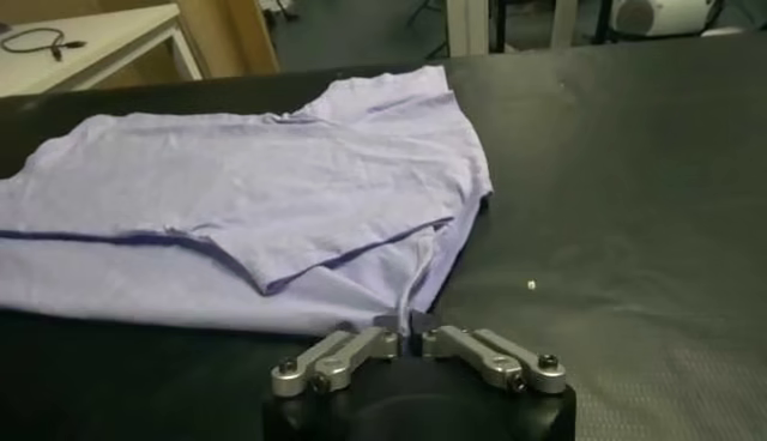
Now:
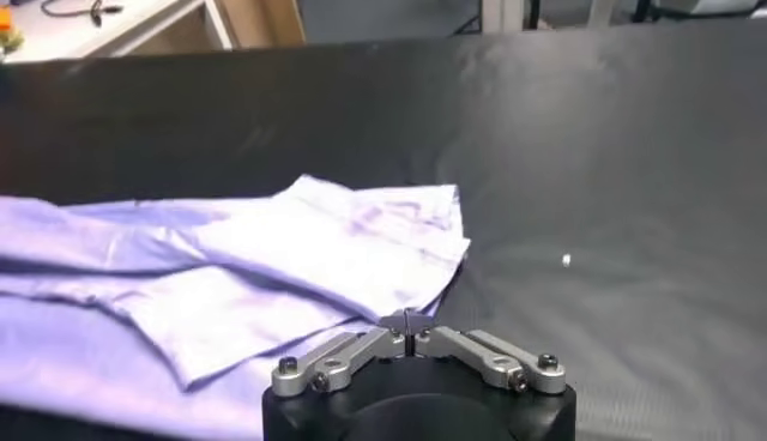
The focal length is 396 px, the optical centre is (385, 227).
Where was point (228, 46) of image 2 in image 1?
[198, 76]
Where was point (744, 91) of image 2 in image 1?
[696, 108]
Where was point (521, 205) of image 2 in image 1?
[487, 229]
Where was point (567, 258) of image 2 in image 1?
[532, 283]
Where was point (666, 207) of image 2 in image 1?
[630, 226]
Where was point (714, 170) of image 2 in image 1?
[674, 186]
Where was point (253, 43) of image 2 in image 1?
[225, 74]
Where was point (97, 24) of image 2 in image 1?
[58, 59]
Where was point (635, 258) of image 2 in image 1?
[602, 279]
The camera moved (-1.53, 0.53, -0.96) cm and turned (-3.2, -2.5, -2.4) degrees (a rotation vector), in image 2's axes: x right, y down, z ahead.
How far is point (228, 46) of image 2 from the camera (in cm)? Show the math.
In image 1: (198, 76)
Lens distortion: small
Corrected for the turn = (198, 76) rotated by (3.2, 2.5, 2.4) degrees = (222, 46)
Shift in x = 222 - 228 = -6 px, too small to triangulate
Depth by eye ≈ 125.5 cm
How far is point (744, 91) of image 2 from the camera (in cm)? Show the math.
In image 1: (696, 108)
Lens distortion: small
Corrected for the turn = (696, 108) rotated by (3.2, 2.5, 2.4) degrees = (737, 93)
Shift in x = 737 - 744 = -7 px, too small to triangulate
Depth by eye ≈ 36.1 cm
